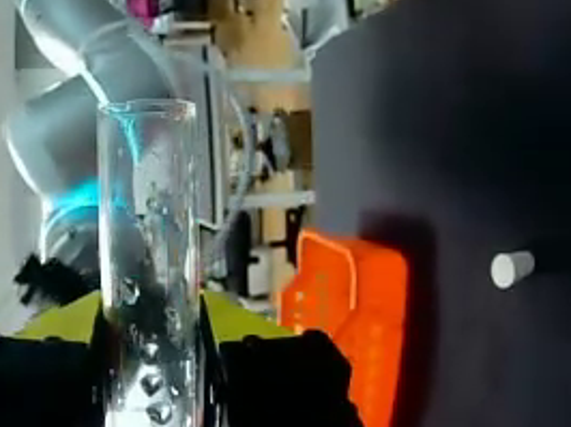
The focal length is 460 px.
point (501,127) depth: 301 millimeters.
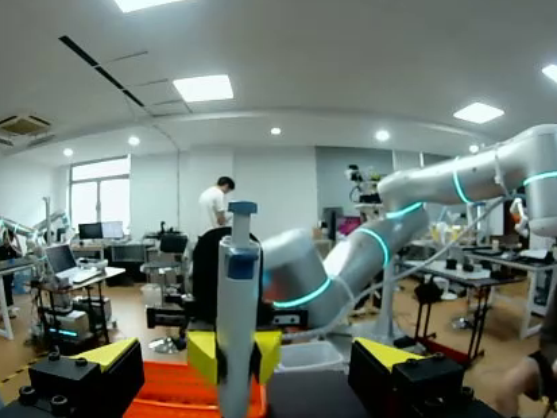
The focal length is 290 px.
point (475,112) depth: 3184 millimeters.
